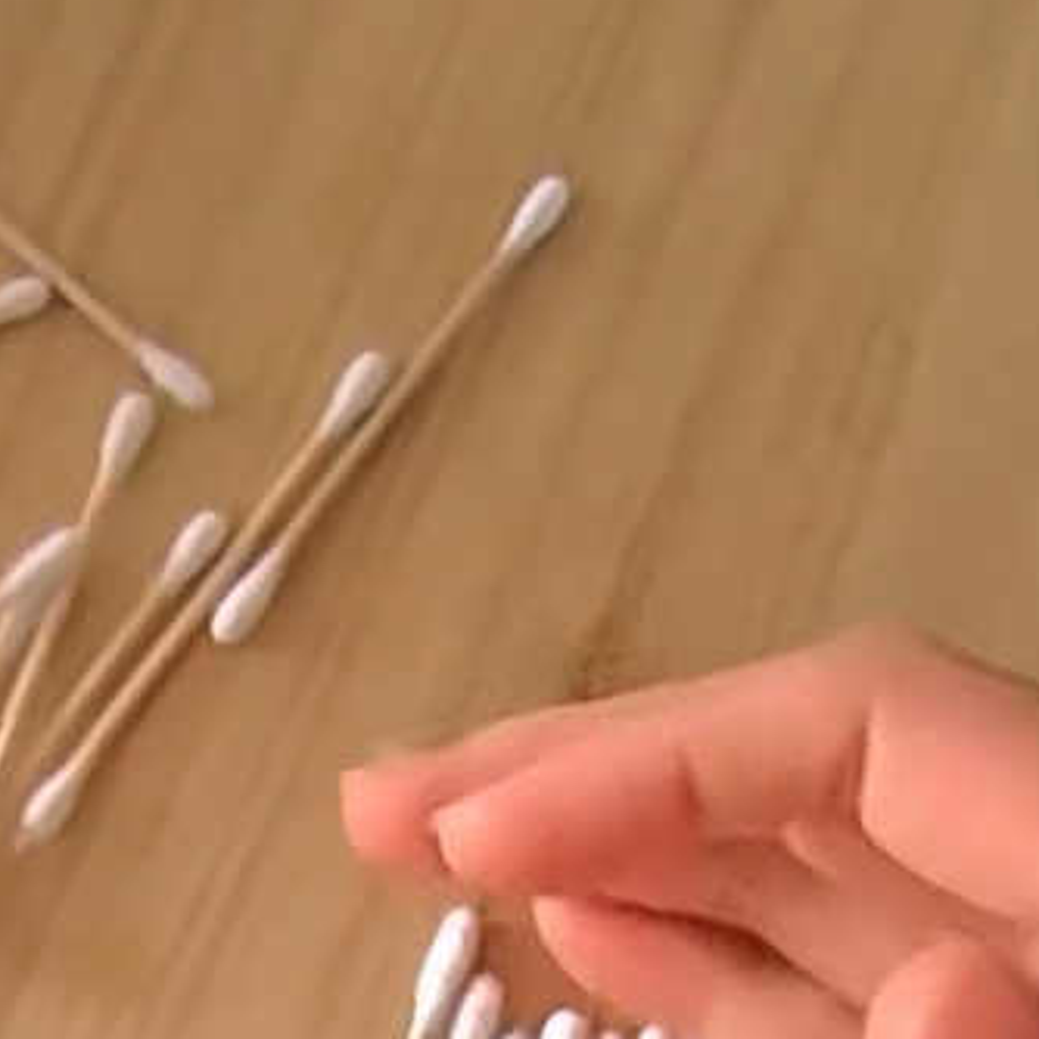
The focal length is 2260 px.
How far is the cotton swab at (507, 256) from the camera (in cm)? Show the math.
Edges: (563, 178), (216, 644)
Actual size ~ 7.1 cm
Apparent size = sqrt((563 - 216)**2 + (644 - 178)**2) = 581 px
Distance from the camera = focal length * actual size / apparent size = 2260 * 7.1 / 581 = 27.6 cm
